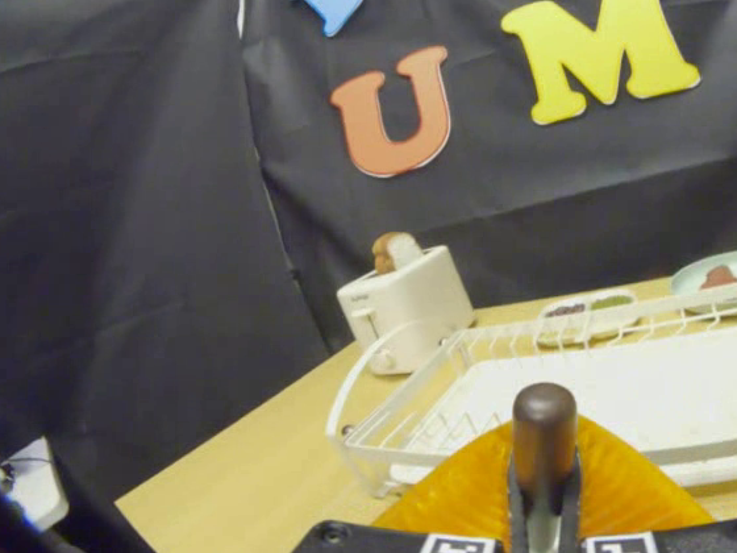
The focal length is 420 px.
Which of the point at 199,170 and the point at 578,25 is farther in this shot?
the point at 199,170

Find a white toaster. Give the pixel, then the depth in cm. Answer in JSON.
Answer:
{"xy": [408, 302], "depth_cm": 58.2}

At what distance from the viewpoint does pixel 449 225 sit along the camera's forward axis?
90.7cm

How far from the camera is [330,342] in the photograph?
1193 mm

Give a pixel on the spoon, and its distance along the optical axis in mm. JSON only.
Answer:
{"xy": [544, 427], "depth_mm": 88}

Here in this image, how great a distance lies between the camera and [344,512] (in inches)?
12.55

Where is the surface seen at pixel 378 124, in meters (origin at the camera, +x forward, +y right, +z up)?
(0.929, 0.001, 0.393)

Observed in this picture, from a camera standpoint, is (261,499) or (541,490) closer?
(541,490)

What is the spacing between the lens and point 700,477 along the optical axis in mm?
179

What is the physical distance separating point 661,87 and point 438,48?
491 millimetres

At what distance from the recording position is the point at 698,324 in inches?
14.81

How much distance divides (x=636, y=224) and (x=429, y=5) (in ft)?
2.43

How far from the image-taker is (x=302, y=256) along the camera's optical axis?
3.773 feet

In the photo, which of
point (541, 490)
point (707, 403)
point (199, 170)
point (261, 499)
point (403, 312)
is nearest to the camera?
point (541, 490)

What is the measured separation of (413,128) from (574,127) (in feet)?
1.15

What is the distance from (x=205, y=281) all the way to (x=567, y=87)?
0.94 meters

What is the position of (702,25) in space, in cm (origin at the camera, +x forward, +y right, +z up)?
(48.7, 58.0, 57.9)

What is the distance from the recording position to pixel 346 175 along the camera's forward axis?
3.345ft

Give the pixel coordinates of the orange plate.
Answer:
[612, 486]

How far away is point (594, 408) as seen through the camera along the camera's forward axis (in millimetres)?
327
